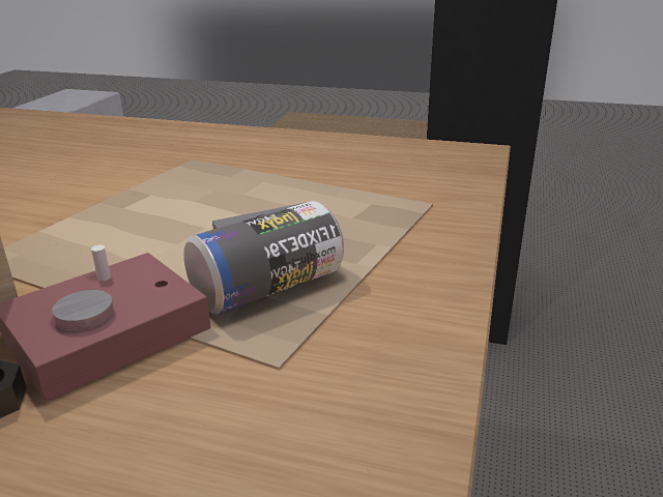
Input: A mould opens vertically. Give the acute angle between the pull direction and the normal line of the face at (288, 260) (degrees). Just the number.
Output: 76
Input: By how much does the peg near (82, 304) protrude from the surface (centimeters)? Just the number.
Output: 1.1
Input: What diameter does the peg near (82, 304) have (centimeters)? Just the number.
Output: 4.1
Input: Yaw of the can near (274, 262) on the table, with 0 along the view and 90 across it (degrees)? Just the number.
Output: 55
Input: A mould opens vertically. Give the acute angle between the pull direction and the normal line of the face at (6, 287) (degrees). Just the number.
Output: 90
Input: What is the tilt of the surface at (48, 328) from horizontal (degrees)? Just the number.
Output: 0
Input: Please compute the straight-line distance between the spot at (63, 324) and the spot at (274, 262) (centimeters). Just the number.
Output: 15.8
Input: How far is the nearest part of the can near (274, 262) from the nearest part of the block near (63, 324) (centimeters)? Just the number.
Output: 0.5
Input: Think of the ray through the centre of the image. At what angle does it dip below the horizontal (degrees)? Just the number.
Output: 28
